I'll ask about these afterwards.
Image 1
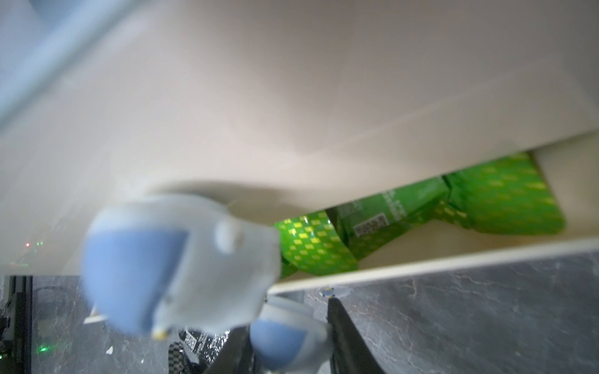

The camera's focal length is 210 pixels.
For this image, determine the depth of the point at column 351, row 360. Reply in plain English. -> Depth: 0.062m.
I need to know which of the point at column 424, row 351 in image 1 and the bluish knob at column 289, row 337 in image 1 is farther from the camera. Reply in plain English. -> I think the point at column 424, row 351 in image 1.
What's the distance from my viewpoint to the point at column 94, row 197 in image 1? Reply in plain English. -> Depth: 0.053m.
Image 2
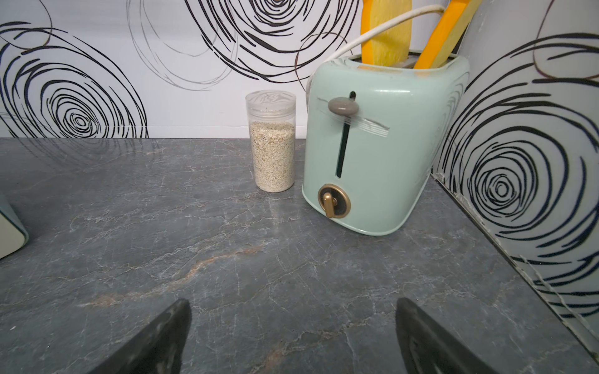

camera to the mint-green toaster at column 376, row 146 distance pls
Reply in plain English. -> Looks like 0.177m.
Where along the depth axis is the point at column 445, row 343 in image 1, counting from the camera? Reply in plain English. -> Approximately 0.121m.
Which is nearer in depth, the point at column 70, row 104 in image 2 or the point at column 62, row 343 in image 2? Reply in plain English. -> Should be the point at column 62, row 343 in image 2.
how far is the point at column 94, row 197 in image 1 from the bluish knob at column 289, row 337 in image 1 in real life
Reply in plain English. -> Close to 0.066m.
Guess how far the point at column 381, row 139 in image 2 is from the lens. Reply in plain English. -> Its depth is about 0.172m.
